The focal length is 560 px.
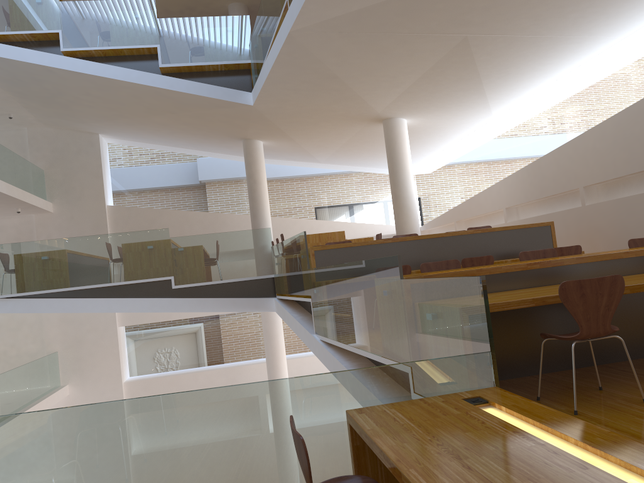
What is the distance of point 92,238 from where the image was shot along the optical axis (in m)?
8.65

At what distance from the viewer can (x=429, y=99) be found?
345 inches

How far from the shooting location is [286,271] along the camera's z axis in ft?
26.1

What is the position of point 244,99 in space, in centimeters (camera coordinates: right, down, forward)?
(-127, -235, 922)

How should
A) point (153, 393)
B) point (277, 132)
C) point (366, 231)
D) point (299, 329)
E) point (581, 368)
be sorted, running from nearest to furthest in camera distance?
point (581, 368) < point (299, 329) < point (277, 132) < point (153, 393) < point (366, 231)

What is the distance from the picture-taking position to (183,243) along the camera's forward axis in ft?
29.1

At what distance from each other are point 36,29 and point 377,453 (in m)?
9.16

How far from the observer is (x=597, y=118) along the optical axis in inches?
292

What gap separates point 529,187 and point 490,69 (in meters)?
2.37

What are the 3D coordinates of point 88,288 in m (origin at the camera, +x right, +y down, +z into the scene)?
(-3.60, 0.72, 8.59)

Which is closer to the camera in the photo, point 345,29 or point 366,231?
point 345,29

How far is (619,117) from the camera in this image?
686cm

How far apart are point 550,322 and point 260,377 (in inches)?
401

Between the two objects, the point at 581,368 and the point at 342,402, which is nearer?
the point at 342,402

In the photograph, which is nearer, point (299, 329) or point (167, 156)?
point (299, 329)

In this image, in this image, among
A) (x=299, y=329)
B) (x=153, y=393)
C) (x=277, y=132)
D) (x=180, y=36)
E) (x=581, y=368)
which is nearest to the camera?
(x=581, y=368)

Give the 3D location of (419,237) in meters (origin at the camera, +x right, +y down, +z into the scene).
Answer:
(1.19, -0.05, 6.84)

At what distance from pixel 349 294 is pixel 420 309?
5.09ft

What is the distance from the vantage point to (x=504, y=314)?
390 cm

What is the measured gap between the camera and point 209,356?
526 inches

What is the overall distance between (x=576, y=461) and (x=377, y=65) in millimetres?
6311

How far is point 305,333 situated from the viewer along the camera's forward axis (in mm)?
6913

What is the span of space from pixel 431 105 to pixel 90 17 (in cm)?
565
